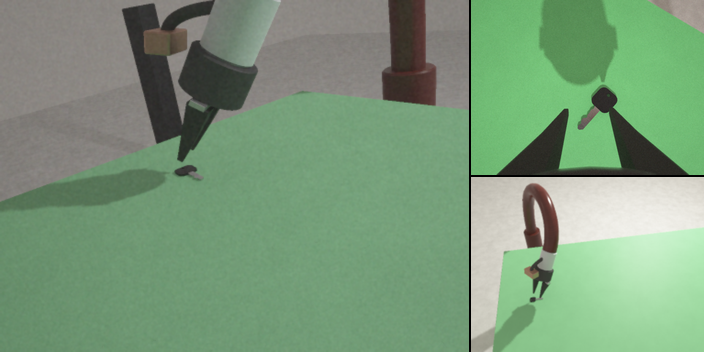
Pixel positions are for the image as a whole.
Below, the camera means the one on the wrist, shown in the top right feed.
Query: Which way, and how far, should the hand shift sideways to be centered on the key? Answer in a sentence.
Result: Measured sideways from the fingers, the position of the key is 0.013 meters right.
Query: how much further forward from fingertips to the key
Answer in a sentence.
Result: The remaining forward travel before the fingers are even with the key is 0.025 meters.
